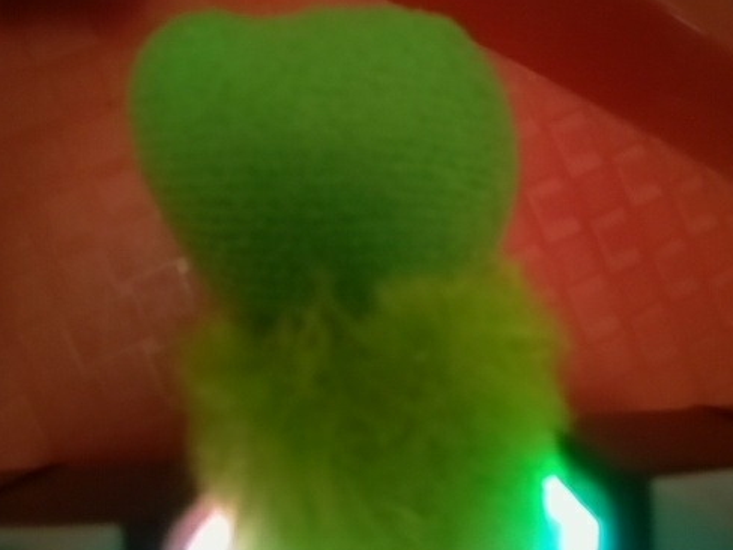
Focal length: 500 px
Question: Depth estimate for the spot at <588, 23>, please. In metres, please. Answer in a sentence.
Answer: In camera coordinates, the spot at <588, 23> has a depth of 0.070 metres.

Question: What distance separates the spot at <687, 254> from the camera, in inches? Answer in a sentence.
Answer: The spot at <687, 254> lies at roughly 2.8 inches from the camera.

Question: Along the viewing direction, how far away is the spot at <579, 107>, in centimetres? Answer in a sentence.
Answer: The camera is separated from the spot at <579, 107> by 7.2 centimetres.

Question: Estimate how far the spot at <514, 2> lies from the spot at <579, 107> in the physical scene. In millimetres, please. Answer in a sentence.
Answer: Going straight from the spot at <579, 107> to the spot at <514, 2> covers 17 millimetres.

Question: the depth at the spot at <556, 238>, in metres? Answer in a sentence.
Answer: The spot at <556, 238> is at a depth of 0.069 metres.

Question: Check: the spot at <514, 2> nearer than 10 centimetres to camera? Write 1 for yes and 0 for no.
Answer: 1

